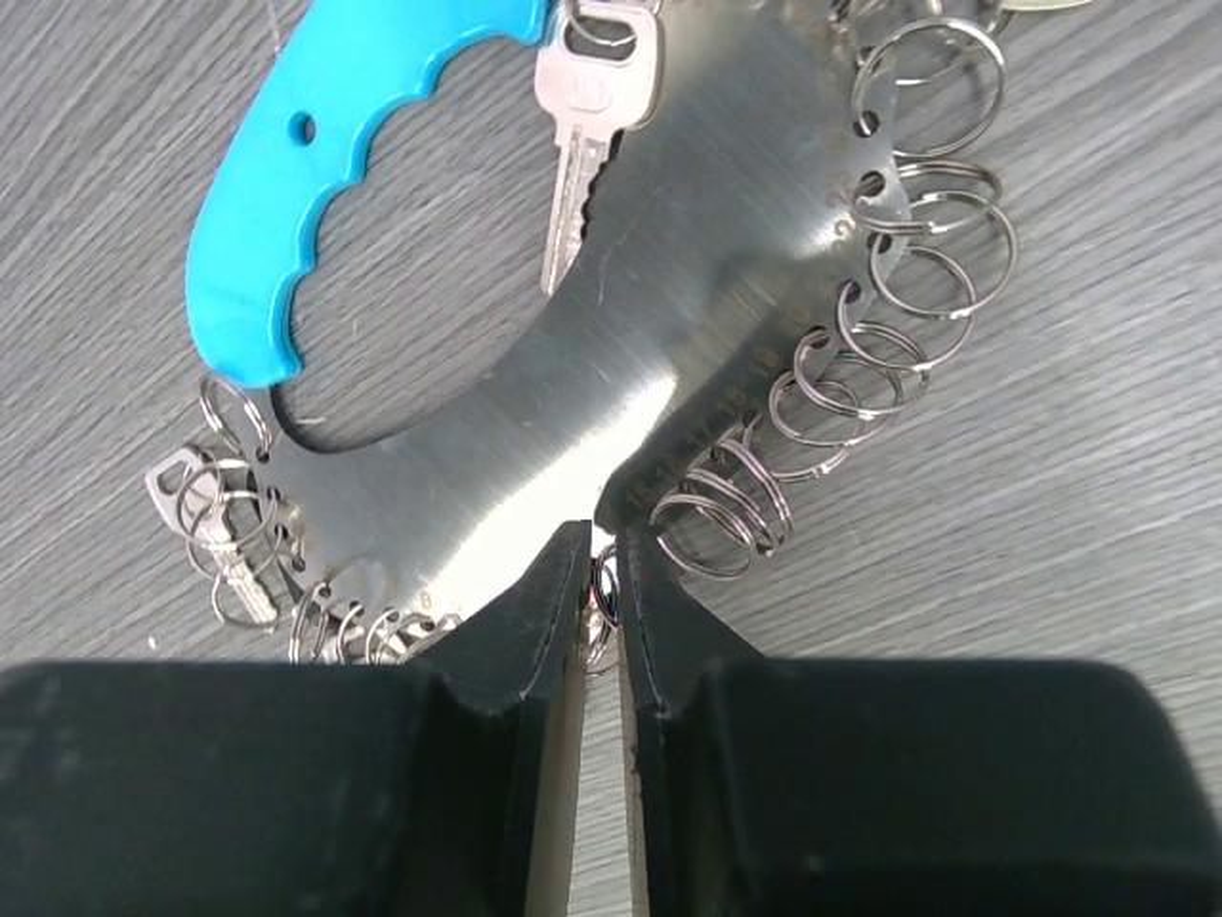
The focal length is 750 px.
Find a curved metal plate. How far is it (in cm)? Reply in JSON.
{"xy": [722, 239], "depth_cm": 13.8}
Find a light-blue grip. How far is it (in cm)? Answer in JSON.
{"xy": [358, 58], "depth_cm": 14.4}
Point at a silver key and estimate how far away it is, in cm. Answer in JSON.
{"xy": [596, 96], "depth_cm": 13.6}
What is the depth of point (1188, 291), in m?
0.120
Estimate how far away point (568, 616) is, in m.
0.104
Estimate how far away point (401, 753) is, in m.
0.039
